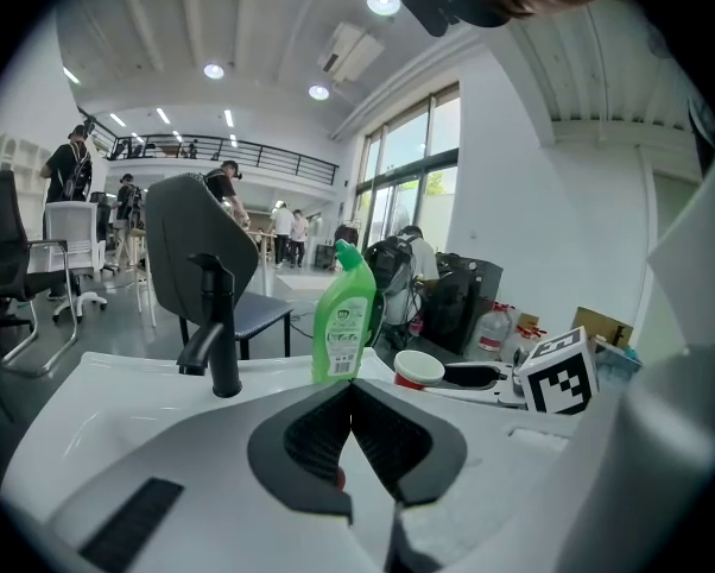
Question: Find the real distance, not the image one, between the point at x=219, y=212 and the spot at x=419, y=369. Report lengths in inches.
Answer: 18.9

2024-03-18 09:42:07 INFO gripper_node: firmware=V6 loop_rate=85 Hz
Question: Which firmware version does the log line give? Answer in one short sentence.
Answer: The log line gives firmware version V6.

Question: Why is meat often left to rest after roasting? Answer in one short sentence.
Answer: Resting helps the meat keep its juices when it is cut.

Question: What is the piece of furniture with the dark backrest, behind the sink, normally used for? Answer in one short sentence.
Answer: It is normally used for sitting on.

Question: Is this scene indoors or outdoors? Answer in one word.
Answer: Indoors

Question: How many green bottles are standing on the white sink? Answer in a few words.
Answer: Just one bottle.

